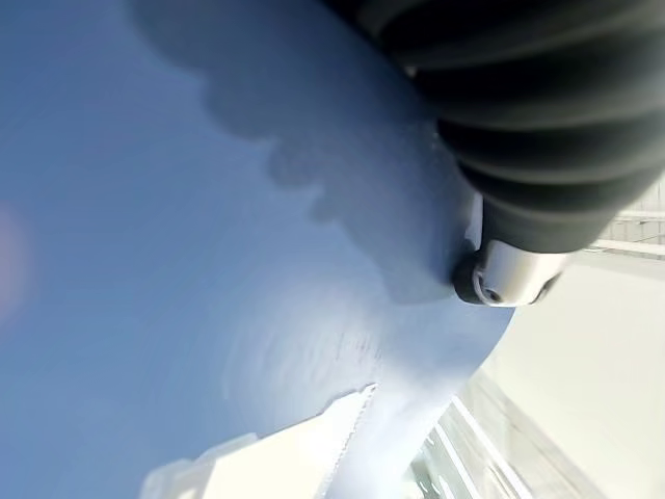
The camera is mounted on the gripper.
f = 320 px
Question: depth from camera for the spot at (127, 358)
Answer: Somewhere near 0.054 m.

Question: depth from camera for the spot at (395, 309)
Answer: Somewhere near 0.081 m.

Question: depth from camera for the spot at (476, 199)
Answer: Somewhere near 0.106 m.

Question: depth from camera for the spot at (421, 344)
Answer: Somewhere near 0.089 m.

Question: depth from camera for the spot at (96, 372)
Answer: Somewhere near 0.053 m.

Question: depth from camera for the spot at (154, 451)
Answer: Somewhere near 0.066 m.

